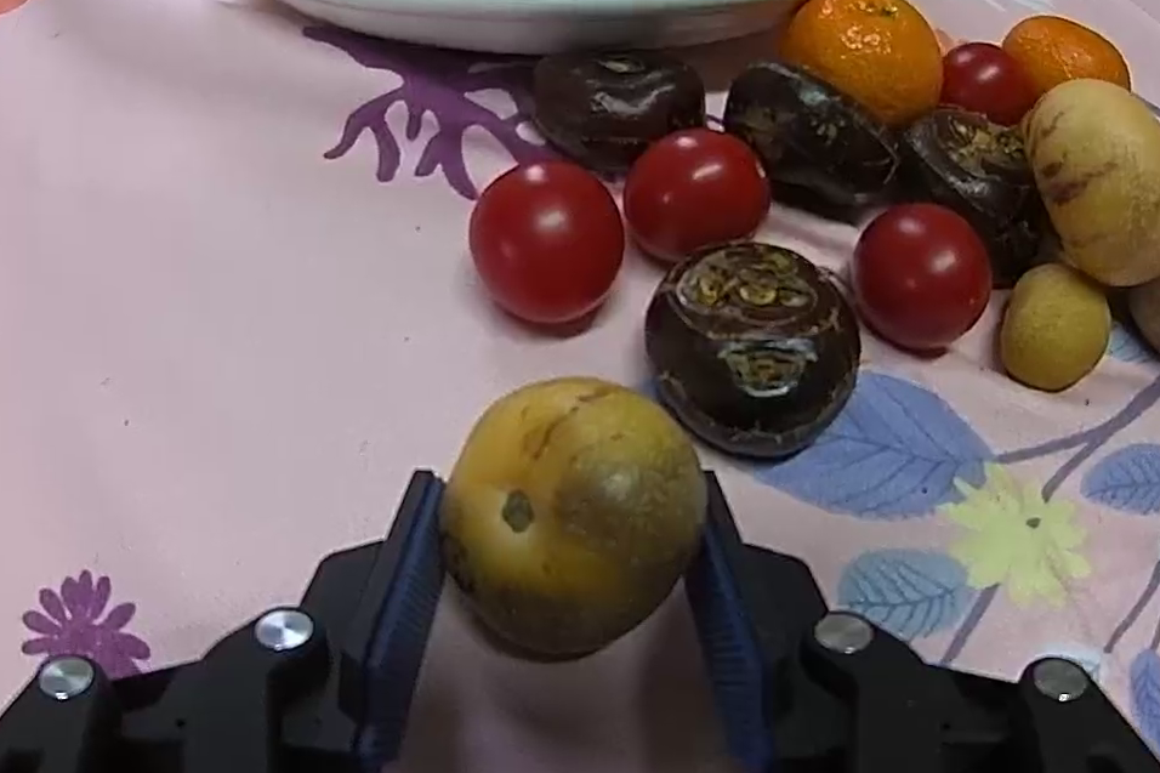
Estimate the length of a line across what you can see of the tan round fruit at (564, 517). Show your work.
Real span: about 3.5 cm
Opposite edges: (454, 466), (683, 572)
Span in pixels = sqrt((683 - 454)^2 + (572 - 466)^2) = 252 px
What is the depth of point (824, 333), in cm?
12.6
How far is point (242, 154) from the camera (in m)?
0.187
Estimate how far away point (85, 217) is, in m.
0.172
